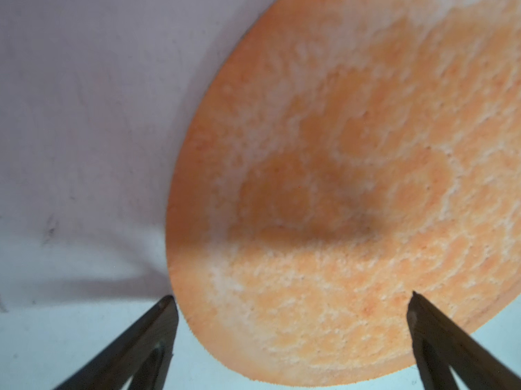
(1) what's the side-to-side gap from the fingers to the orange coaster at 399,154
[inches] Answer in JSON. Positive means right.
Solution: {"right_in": 1.7}
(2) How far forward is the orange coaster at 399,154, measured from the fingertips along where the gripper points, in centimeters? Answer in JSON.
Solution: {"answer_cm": 2.3}
